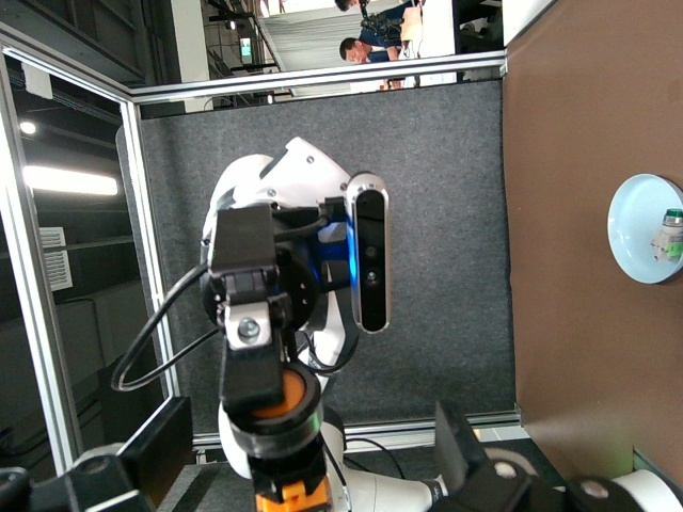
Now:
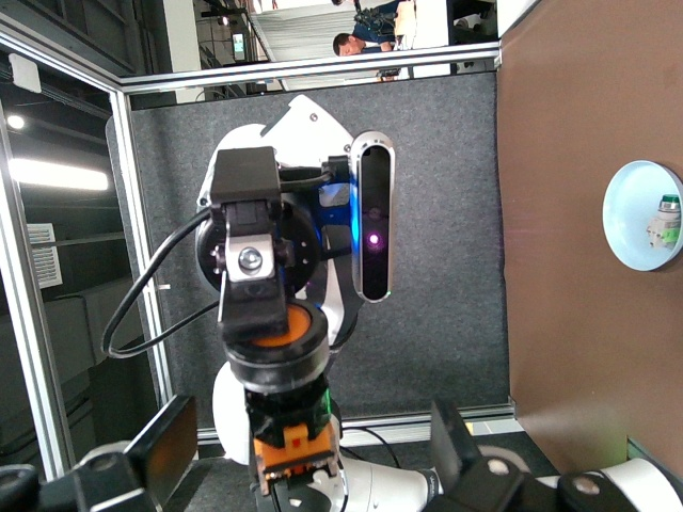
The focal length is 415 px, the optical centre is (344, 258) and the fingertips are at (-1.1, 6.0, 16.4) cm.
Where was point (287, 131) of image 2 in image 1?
[285, 173]
